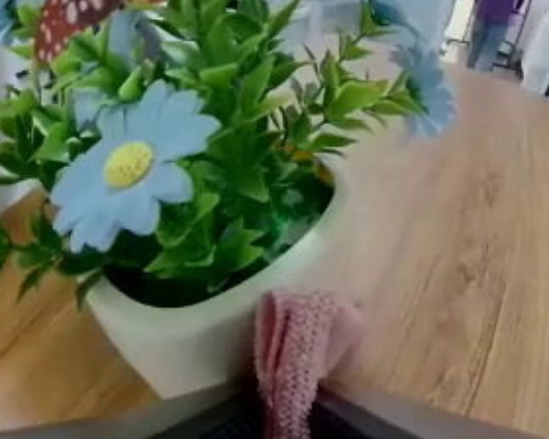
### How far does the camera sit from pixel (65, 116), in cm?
7.1cm.

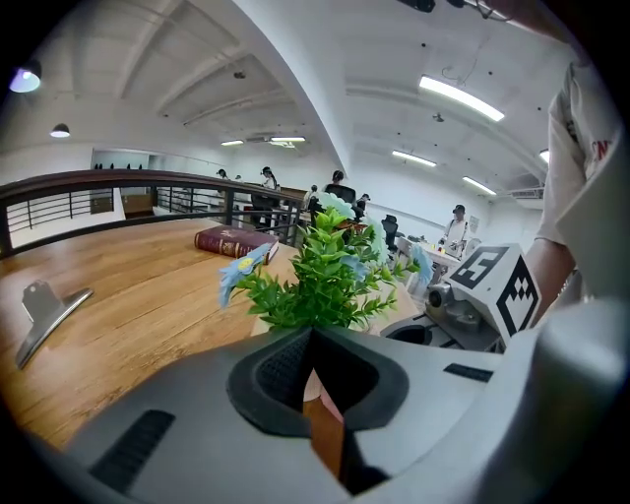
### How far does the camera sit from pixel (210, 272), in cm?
27.8cm.

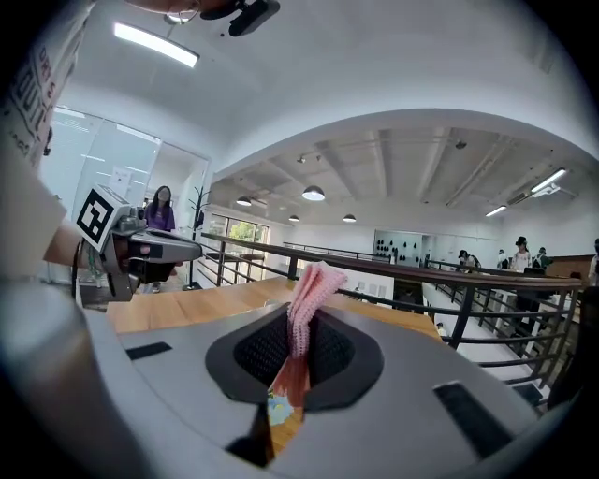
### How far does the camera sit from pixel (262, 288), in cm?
75.6cm.

